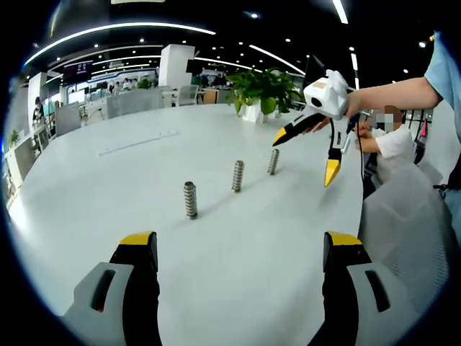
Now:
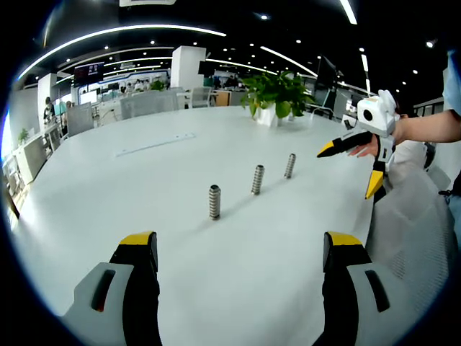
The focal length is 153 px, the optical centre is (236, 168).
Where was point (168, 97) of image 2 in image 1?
[155, 96]
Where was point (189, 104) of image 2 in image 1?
[176, 103]
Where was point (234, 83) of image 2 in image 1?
[222, 82]
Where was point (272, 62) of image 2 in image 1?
[261, 61]
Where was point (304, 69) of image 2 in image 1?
[292, 68]
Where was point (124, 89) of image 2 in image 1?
[113, 87]
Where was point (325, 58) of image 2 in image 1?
[314, 57]
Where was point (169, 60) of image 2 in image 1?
[158, 59]
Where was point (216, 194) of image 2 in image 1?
[191, 192]
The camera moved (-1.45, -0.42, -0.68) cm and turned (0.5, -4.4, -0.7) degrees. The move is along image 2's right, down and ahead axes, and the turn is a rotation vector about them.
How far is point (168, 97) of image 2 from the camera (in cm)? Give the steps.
Same point in image 1: (155, 96)
Lens distortion: too large to triangulate
Estimated depth ≈ 96.9 cm
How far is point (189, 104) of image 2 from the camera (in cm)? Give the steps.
Same point in image 1: (176, 103)
Lens distortion: too large to triangulate
Estimated depth ≈ 282.6 cm
